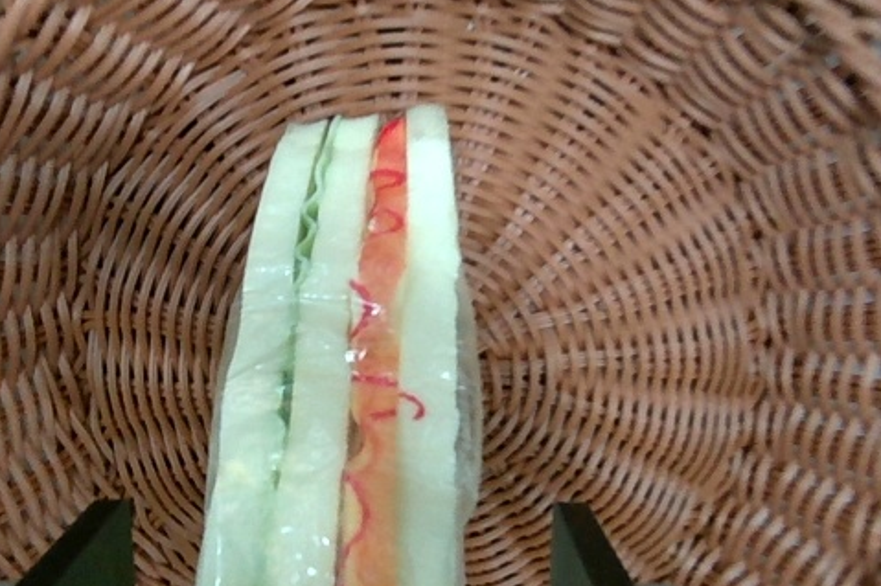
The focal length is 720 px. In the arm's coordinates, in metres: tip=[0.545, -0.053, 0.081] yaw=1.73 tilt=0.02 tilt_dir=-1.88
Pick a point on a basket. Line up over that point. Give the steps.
Basket: at (720, 182)
Going straight down, the gripper lands at: (347, 513)
Offset right in the picture ≈ 0.109 m
Offset up in the picture ≈ 0.073 m
Picture right, in the arm's axes = (cos(yaw), sin(yaw)) = (cos(1.73), sin(1.73)) = (-0.159, 0.987)
Picture up, in the arm's axes = (-sin(yaw), cos(yaw)) = (-0.987, -0.159)
Move = offset right × picture right + offset up × picture up = 0.109 × (-0.159, 0.987) + 0.073 × (-0.987, -0.159) = (-0.089, 0.096) m
New position = tip + move = (0.545, -0.053) + (-0.089, 0.096) = (0.456, 0.043) m
Distance to move = √((-0.089)² + 0.096²) = 0.131 m
Lined up to begin with (within 0.02 m)? 0.131 ≥ 0.02, so no
